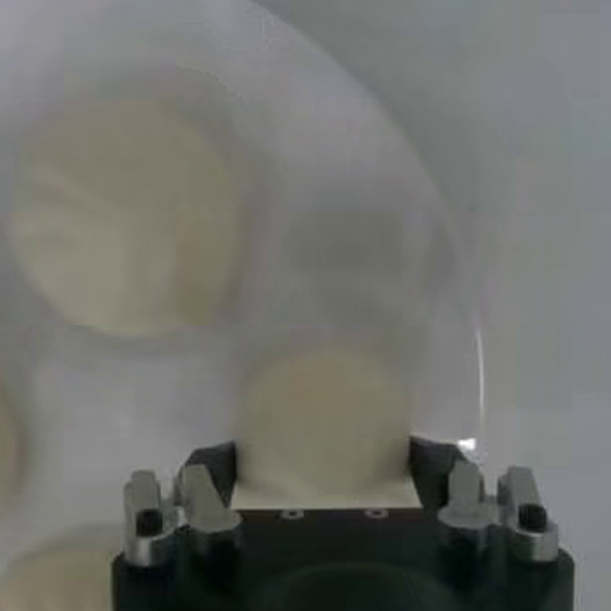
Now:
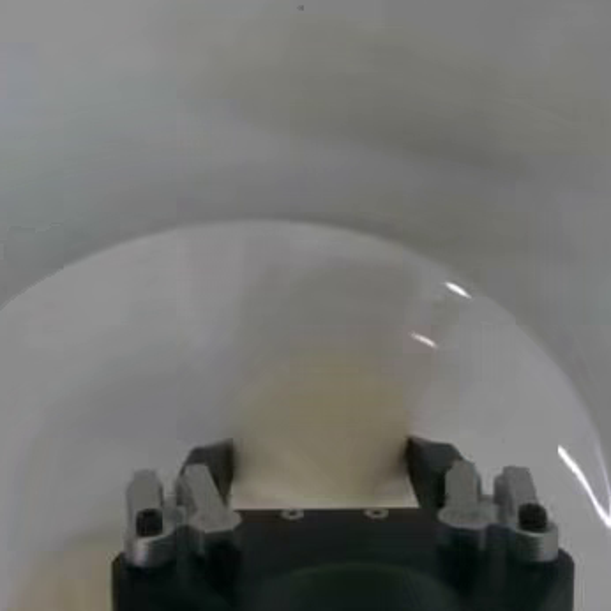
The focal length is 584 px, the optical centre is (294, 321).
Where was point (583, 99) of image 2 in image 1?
out of view
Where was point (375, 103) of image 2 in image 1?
out of view
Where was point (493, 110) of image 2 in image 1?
out of view
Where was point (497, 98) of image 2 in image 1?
out of view
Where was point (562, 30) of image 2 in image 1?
out of view
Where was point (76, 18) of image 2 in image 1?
out of view
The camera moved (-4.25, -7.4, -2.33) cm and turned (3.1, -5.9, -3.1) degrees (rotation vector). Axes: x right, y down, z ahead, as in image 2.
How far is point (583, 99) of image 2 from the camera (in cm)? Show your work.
Same point in image 1: out of view, so can't triangulate
Depth ~ 25.6 cm
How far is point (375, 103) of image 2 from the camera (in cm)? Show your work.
Same point in image 1: out of view, so can't triangulate
Depth ~ 23.8 cm
